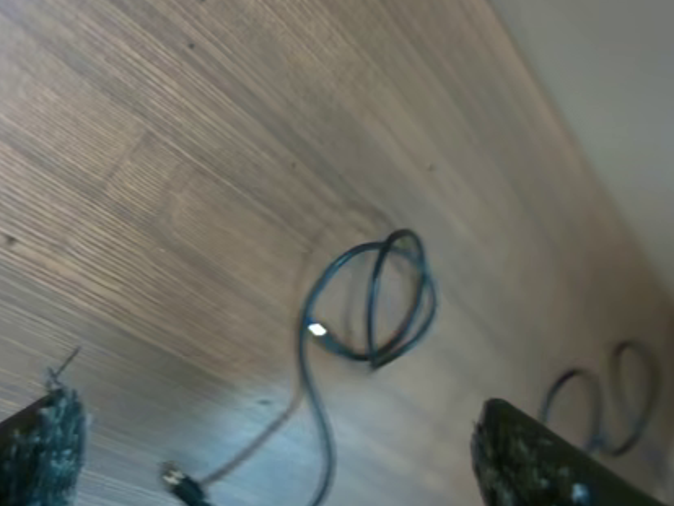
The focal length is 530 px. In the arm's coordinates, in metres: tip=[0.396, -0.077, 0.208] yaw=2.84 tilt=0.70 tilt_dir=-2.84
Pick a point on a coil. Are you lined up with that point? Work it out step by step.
Coil: pixel (306, 353)
Spot straight below the gripper: (46, 268)
Error right in the picture: about 0.174 m
Error up in the picture: about -0.077 m
Picture right, in the arm's axes = (cos(yaw), sin(yaw)) = (cos(2.84), sin(2.84)) = (-0.955, 0.297)
Picture up, in the arm's axes = (-sin(yaw), cos(yaw)) = (-0.297, -0.955)
Move = error right * picture right + error up * picture up = 0.174 * (-0.955, 0.297) + (-0.077) * (-0.297, -0.955) = (-0.143, 0.125) m
Target = tip + move = (0.396, -0.077) + (-0.143, 0.125) = (0.253, 0.048) m
Distance to move = sqrt((-0.143)^2 + 0.125^2) = 0.190 m
Lined up (within 0.02 m)? 0.190 >= 0.02, so no
